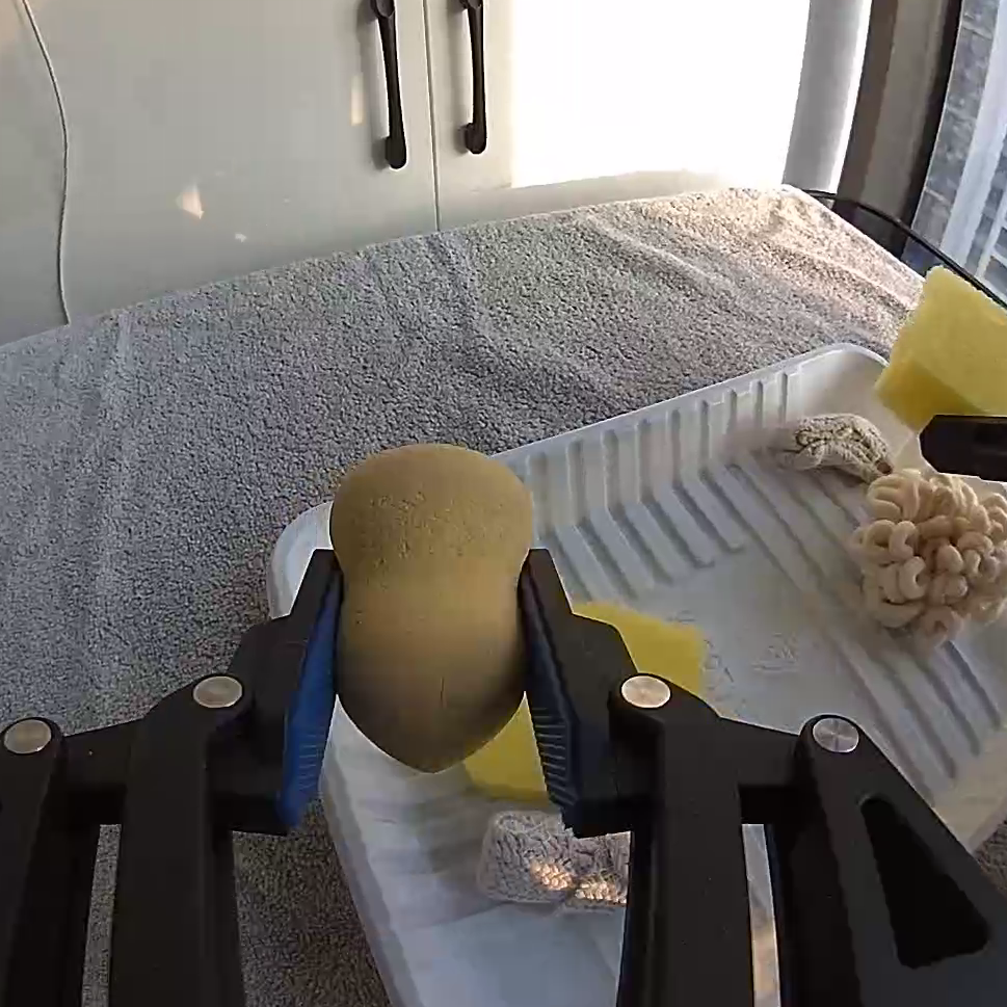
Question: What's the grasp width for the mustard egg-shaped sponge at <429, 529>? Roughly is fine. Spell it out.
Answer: three centimetres

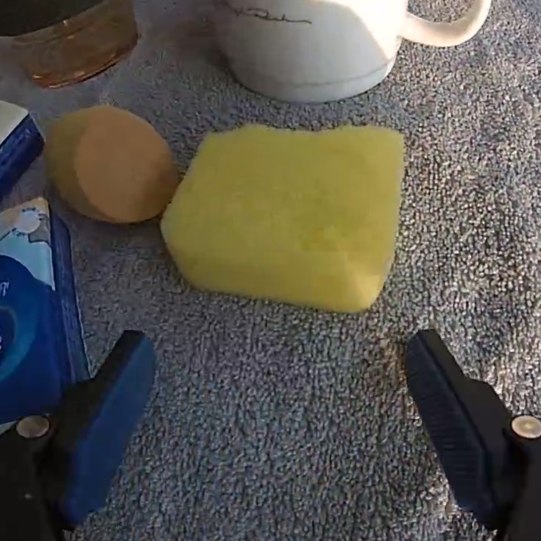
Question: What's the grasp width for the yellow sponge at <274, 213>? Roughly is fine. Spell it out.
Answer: six centimetres

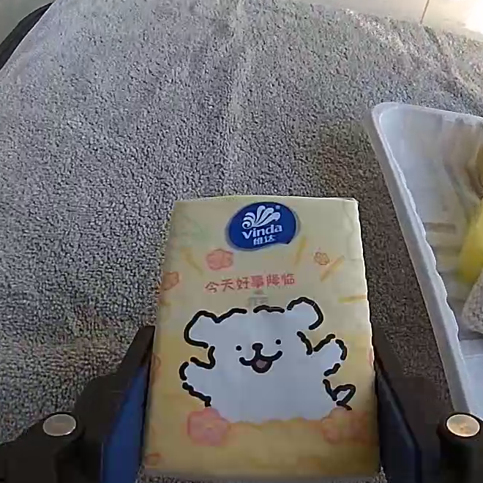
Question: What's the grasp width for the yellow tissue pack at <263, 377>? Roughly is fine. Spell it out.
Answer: five centimetres

